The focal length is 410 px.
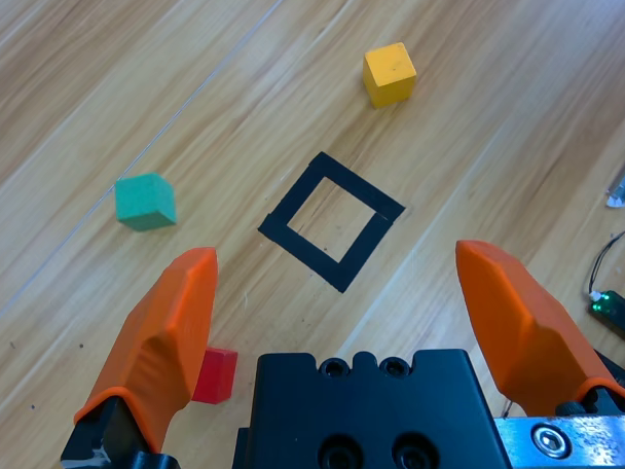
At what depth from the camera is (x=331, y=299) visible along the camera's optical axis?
372 millimetres

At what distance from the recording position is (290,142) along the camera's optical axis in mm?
416

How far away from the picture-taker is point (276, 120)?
0.42 metres

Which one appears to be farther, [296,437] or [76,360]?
[76,360]

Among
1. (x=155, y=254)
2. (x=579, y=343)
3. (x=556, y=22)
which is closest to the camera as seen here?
(x=579, y=343)

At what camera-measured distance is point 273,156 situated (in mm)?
414

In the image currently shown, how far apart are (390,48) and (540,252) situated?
0.780 ft

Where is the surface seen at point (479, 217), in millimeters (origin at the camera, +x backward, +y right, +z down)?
(-379, 157, -16)

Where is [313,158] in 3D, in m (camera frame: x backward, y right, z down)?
(-0.409, 0.001, -0.076)

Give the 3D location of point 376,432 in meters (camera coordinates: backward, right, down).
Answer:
(-0.066, 0.011, 0.033)

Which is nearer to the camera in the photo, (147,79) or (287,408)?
(287,408)

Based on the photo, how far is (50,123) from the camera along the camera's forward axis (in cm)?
44.8

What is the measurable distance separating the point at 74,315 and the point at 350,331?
0.874 ft

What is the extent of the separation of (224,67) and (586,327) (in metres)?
0.44

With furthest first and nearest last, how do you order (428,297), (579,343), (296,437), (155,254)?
(155,254) → (428,297) → (579,343) → (296,437)

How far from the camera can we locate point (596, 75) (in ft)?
1.33

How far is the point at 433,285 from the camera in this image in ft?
1.20

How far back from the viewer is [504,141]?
397 mm

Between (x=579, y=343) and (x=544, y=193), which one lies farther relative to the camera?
(x=544, y=193)

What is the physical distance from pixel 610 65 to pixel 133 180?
19.16 inches

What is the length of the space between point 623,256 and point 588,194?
63mm

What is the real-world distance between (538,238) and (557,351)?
0.32 metres

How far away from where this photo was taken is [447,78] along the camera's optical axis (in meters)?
0.42
